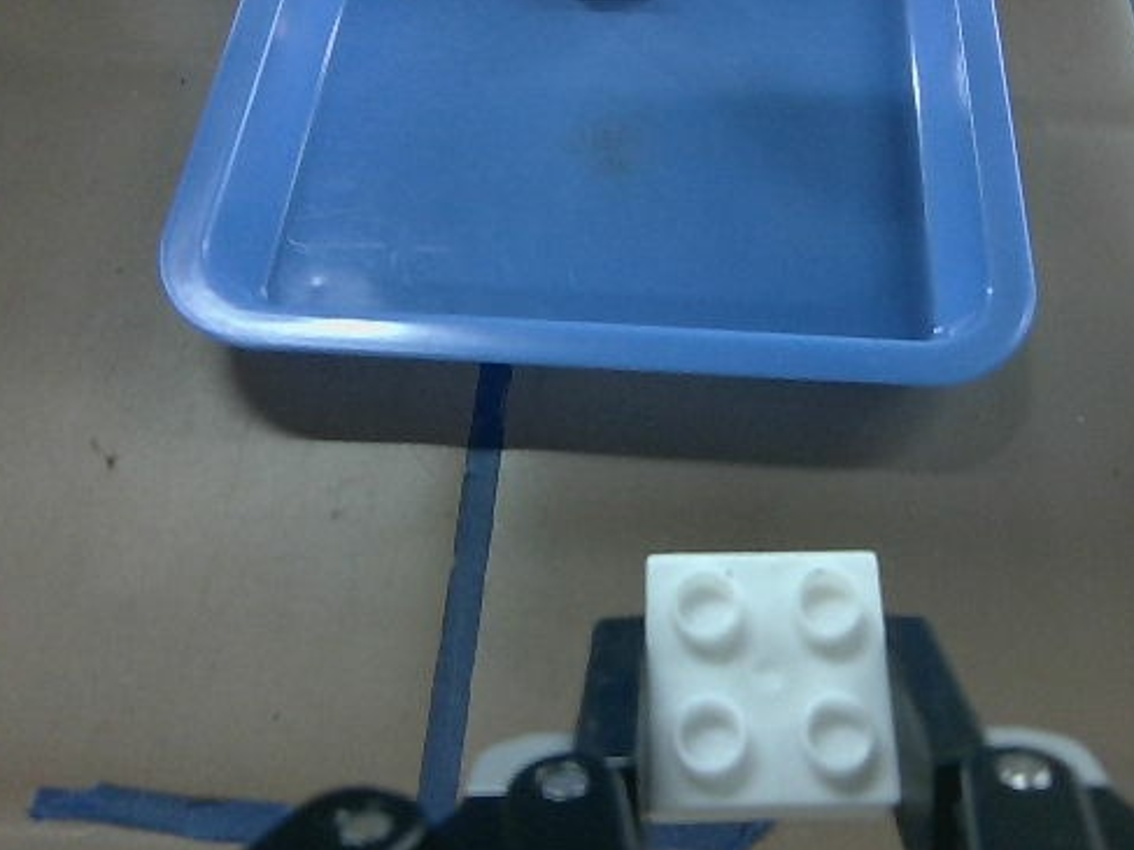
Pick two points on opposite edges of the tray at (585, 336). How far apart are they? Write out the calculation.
Actual span ~ 26.7 cm
Edge pixels: (222, 61), (1002, 61)
Span in pixels = 1002 - 222 = 780 px
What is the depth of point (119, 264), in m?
0.355
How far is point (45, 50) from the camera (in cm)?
40.2
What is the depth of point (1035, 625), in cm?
30.4
